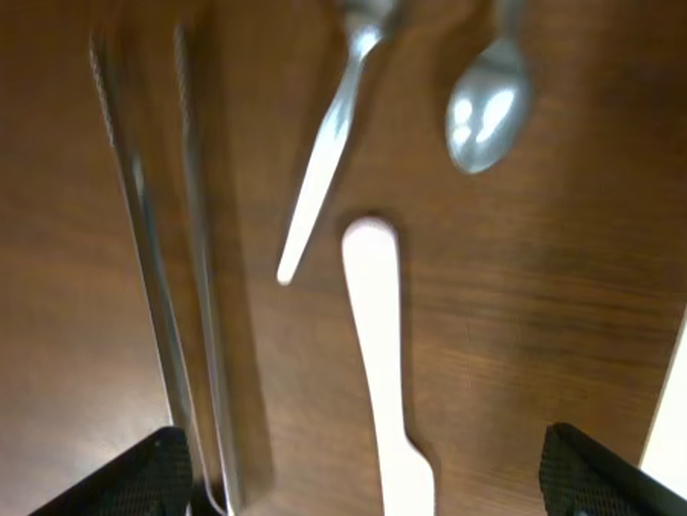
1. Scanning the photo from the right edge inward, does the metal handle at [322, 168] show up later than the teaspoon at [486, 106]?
yes
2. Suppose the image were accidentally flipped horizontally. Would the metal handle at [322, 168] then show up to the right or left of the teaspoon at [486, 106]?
right
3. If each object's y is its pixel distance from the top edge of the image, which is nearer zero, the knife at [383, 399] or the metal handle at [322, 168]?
the metal handle
